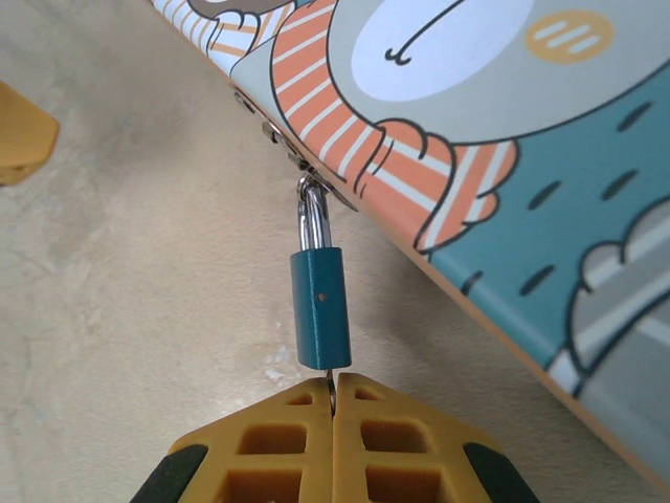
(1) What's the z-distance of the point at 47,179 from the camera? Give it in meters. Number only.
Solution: 0.240
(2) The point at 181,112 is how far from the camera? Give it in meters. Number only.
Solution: 0.200
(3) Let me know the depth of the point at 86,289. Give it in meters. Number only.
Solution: 0.185
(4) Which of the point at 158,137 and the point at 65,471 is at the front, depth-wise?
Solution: point at 65,471
